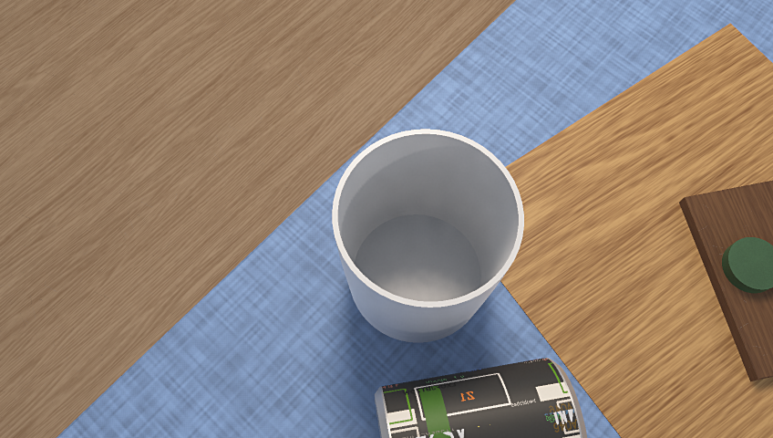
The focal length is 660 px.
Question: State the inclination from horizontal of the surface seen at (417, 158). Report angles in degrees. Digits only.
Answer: 88

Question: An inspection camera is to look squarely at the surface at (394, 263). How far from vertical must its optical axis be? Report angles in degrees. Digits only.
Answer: 0

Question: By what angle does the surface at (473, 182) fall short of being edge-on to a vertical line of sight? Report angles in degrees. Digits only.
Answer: 2

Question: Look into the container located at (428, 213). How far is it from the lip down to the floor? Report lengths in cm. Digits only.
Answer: 11

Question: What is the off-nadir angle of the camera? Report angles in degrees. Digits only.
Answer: 22

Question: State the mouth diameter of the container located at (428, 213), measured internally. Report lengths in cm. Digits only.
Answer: 10

